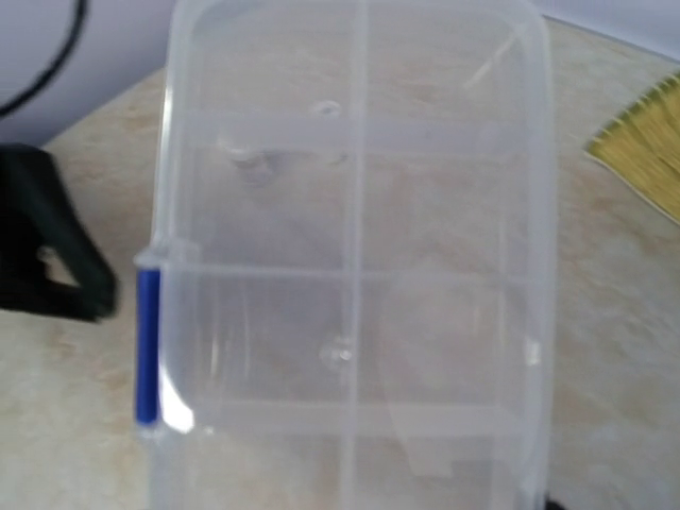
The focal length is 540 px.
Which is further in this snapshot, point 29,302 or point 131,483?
point 131,483

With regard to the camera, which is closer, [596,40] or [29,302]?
[29,302]

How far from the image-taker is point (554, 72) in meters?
0.488

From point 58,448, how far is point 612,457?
0.351 meters

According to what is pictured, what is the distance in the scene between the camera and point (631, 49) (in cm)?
49.0

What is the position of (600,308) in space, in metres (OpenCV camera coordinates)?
(0.169, 0.034, 0.323)

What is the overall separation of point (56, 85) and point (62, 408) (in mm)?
446

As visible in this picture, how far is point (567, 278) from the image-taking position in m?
0.343

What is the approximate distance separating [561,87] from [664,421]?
32.1 cm

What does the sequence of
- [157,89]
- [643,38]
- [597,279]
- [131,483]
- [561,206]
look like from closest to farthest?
[131,483] < [597,279] < [561,206] < [643,38] < [157,89]

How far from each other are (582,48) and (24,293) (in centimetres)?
53.6

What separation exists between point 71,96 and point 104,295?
583 mm

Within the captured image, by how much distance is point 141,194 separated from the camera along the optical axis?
1.631 ft

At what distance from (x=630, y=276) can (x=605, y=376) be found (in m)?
0.078

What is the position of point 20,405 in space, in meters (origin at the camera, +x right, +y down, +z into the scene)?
(-0.239, 0.114, 0.370)

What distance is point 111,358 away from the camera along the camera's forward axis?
38.1 centimetres

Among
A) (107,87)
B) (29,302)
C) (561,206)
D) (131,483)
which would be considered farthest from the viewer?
(107,87)

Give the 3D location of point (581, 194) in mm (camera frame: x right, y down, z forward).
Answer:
(185, -45, 385)

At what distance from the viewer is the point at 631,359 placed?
0.975 feet

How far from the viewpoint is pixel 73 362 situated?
38.5 centimetres

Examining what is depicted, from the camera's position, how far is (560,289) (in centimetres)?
33.8

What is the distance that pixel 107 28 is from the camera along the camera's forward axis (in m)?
0.634
